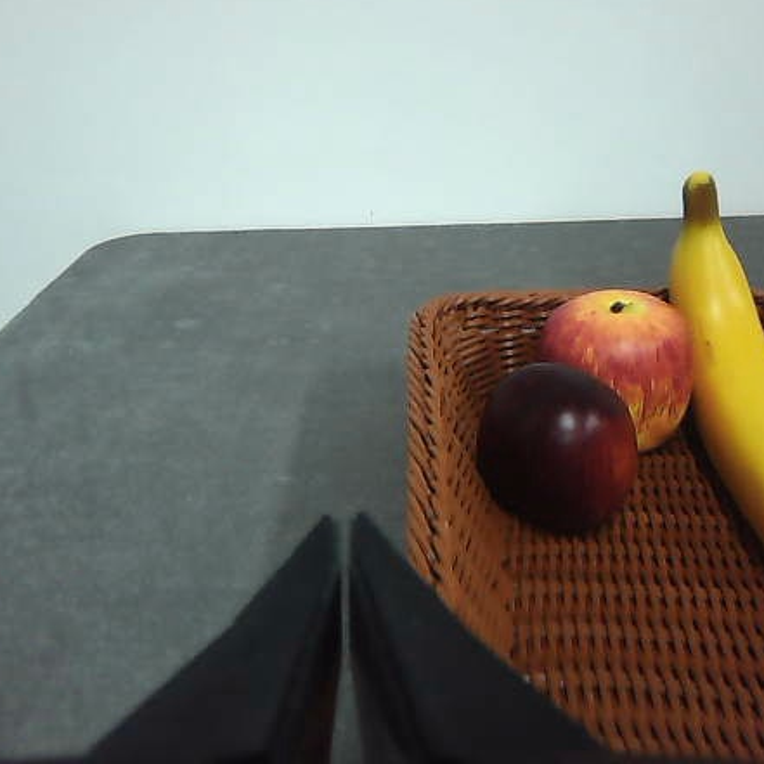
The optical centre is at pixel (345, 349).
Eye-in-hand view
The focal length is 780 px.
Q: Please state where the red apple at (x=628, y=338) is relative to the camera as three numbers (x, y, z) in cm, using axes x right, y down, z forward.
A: (12.2, -0.5, 34.1)
